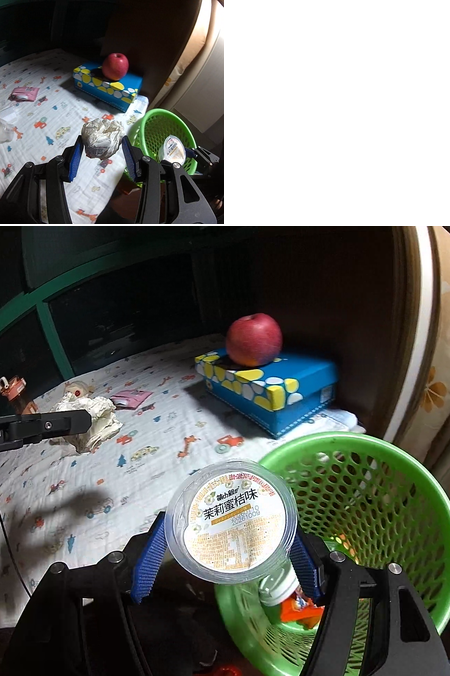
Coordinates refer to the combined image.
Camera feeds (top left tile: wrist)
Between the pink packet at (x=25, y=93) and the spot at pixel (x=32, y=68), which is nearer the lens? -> pink packet at (x=25, y=93)
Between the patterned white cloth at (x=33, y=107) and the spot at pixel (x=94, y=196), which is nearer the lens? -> spot at pixel (x=94, y=196)
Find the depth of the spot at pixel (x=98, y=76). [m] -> 0.32
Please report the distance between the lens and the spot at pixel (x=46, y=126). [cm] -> 26
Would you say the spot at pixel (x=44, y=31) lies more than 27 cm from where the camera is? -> yep
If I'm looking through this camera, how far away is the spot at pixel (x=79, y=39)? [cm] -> 55
